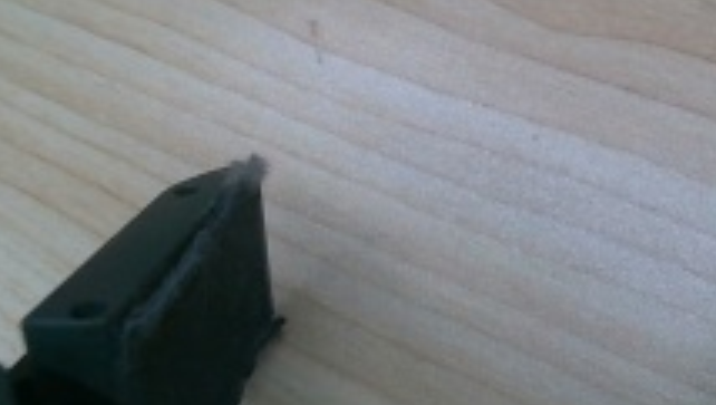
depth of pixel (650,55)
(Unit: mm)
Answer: 119mm.
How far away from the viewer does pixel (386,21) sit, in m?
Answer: 0.130m.
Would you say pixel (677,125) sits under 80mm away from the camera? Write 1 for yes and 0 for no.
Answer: 0
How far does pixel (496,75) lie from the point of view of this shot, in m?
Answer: 0.122m.
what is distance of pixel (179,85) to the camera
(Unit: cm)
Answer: 13.0cm.
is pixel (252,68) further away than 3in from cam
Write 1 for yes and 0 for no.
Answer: 1
